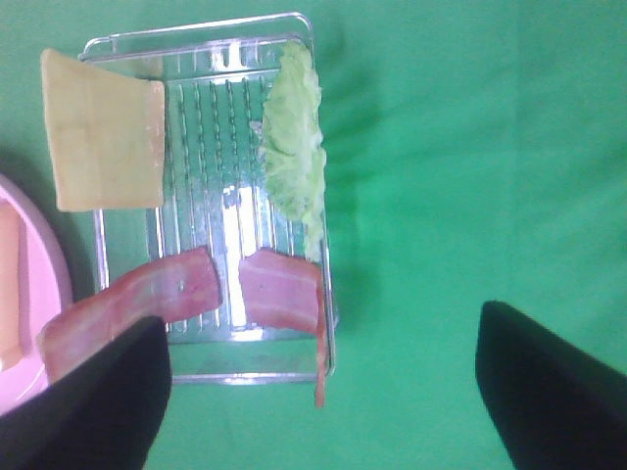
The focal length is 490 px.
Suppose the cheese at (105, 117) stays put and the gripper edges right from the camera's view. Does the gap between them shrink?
no
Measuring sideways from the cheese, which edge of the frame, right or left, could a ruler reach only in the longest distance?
right
